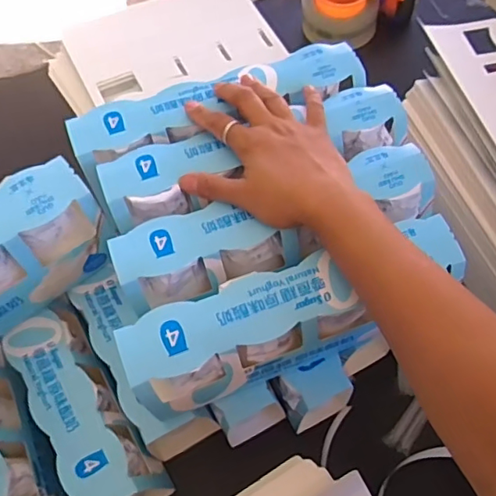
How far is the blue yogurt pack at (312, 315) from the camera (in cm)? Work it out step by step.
Opposite edges: (125, 377), (463, 255)
True size ≈ 30.3 cm
Size in the image = √((463 − 125)² + (377 − 255)²) = 359 px
Focal length ≈ 520 px
Distance = focal length × true size / size in the image = 520 × 30.3 / 359 = 43.9 cm
